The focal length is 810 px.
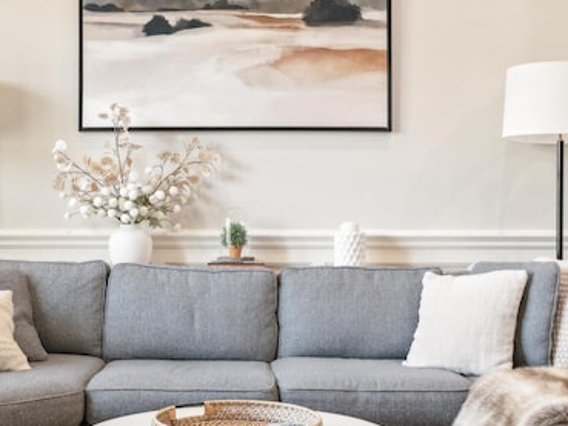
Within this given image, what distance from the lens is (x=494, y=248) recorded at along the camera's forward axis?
12.3ft

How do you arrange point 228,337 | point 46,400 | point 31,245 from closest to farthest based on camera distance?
point 46,400
point 228,337
point 31,245

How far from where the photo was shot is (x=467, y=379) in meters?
2.77

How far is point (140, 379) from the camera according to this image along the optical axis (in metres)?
2.69

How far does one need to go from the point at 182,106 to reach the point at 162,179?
345mm

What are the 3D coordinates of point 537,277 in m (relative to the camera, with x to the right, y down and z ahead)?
(0.91, 0.23, 2.95)

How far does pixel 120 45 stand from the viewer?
12.0ft

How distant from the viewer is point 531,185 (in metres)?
3.77

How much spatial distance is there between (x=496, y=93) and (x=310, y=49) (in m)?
0.88

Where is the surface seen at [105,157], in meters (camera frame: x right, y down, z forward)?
(-0.81, -0.25, 3.61)

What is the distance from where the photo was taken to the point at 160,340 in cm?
308

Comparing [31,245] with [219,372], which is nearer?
[219,372]

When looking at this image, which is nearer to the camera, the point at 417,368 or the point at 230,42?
the point at 417,368

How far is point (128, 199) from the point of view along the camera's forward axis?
3426mm

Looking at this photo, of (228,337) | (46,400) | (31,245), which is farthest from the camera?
(31,245)

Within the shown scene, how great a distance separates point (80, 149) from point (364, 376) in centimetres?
175

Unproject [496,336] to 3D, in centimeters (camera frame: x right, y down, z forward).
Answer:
(74, 43, 285)

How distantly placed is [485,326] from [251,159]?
137 centimetres

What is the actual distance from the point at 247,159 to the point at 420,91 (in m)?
0.86

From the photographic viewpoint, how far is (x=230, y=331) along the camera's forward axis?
122 inches

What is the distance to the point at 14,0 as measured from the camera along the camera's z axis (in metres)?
3.66

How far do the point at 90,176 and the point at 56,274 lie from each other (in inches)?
23.9

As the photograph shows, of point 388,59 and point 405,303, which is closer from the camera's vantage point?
point 405,303
